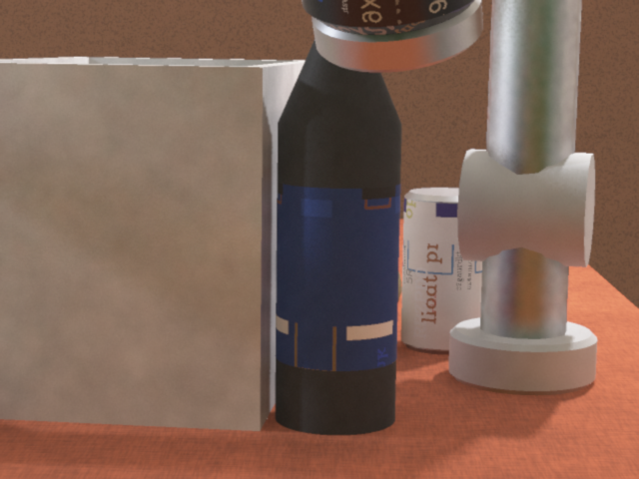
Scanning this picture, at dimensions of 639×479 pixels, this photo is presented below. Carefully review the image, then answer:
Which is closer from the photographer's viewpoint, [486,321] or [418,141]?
[486,321]

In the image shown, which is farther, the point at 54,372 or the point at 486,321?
the point at 486,321

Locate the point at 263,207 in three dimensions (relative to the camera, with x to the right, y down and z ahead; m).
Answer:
(-0.034, -0.019, 0.798)

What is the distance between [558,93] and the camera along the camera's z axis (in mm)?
898

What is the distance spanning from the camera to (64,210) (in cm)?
80.5

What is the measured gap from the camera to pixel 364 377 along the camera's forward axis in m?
0.80

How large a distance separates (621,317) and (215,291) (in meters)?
0.49

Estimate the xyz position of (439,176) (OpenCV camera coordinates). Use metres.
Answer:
(0.302, -0.159, 3.346)

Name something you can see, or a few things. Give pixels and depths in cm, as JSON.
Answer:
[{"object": "can", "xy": [435, 271], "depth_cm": 100.6}]

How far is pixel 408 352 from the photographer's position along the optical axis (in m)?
1.02

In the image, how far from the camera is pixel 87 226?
2.642 feet

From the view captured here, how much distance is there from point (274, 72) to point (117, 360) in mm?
202

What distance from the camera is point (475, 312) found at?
1.02m

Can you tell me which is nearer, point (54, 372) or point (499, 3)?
point (54, 372)

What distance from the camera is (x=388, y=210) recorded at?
0.80 meters

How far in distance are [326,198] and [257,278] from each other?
0.07 metres

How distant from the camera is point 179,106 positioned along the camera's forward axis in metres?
0.79

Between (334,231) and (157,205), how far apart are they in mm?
108
